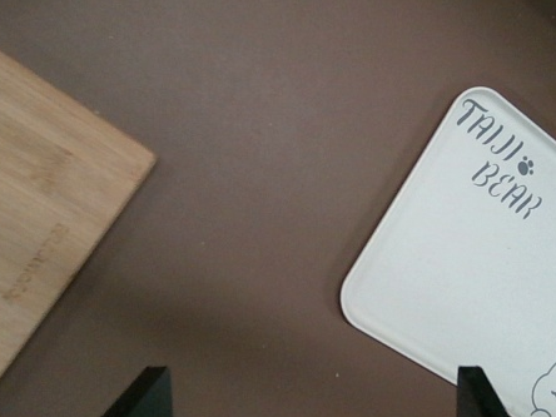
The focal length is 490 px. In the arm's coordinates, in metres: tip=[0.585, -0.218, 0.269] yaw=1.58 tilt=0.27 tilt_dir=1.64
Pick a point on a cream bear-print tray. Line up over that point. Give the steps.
Cream bear-print tray: pixel (507, 263)
Going straight down, the gripper lands at: (252, 243)
Gap right in the picture ≈ 0.259 m
Gap up in the picture ≈ -0.038 m
Picture right, in the arm's axes = (cos(yaw), sin(yaw)) = (cos(1.58), sin(1.58)) = (-0.009, 1.000)
Picture up, in the arm's axes = (-sin(yaw), cos(yaw)) = (-1.000, -0.009)
Move = gap right × picture right + gap up × picture up = 0.259 × (-0.009, 1.000) + (-0.038) × (-1.000, -0.009) = (0.036, 0.259) m
Goal = tip + move = (0.585, -0.218) + (0.036, 0.259) = (0.621, 0.041) m
Distance to move = √(0.036² + 0.259²) = 0.261 m
Lined up before moving (within 0.02 m)? 0.261 ≥ 0.02, so no
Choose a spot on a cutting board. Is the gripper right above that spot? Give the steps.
Cutting board: pixel (39, 175)
Going straight down, the gripper lands at: (252, 243)
Gap right in the picture ≈ -0.159 m
Gap up in the picture ≈ 0.063 m
Picture right, in the arm's axes = (cos(yaw), sin(yaw)) = (cos(1.58), sin(1.58)) = (-0.009, 1.000)
Picture up, in the arm's axes = (-sin(yaw), cos(yaw)) = (-1.000, -0.009)
Move = gap right × picture right + gap up × picture up = -0.159 × (-0.009, 1.000) + 0.063 × (-1.000, -0.009) = (-0.062, -0.160) m
Goal = tip + move = (0.585, -0.218) + (-0.062, -0.160) = (0.523, -0.378) m
Distance to move = √((-0.062)² + (-0.160)²) = 0.172 m
Lined up (within 0.02 m)? 0.172 ≥ 0.02, so no
